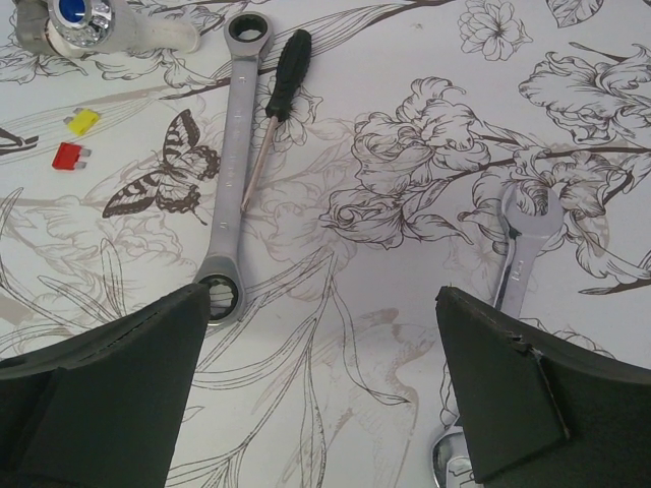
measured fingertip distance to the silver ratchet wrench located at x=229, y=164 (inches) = 5.4
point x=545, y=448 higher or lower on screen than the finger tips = lower
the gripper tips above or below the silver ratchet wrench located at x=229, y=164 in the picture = below
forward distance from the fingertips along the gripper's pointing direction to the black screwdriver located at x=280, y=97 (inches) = 6.4
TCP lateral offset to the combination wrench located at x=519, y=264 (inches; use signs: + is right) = 4.6
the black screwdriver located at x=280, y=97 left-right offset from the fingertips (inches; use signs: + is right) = -1.1
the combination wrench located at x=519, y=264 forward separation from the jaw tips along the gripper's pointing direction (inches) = 2.4
